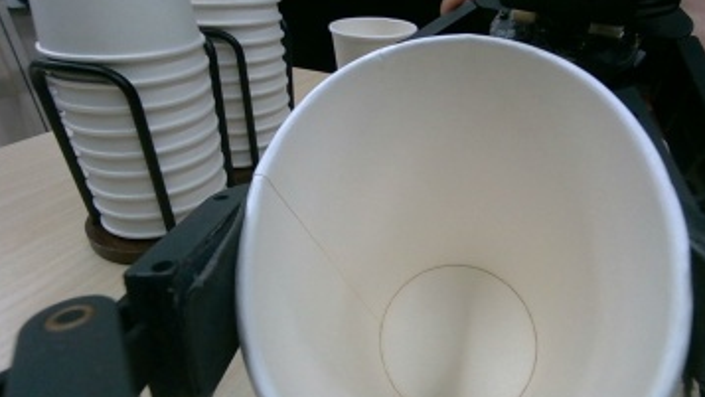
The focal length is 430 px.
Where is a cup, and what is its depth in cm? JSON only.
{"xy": [465, 234], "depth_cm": 13.1}
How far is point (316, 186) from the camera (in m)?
0.094
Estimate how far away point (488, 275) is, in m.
0.139
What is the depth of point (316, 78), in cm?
62.5
